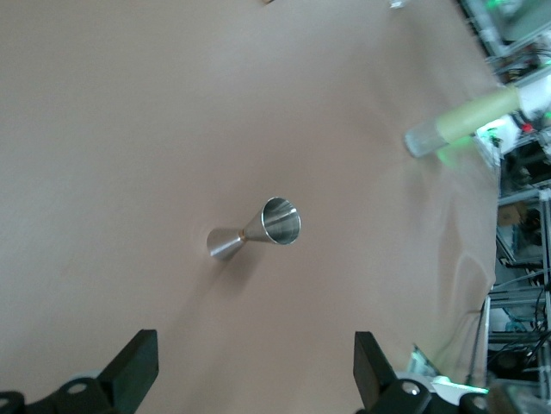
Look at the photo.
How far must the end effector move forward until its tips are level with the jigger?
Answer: 16.9 centimeters from the fingertips.
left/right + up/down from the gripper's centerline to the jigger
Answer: 0.8 centimeters right and 3.4 centimeters up in the gripper's frame.
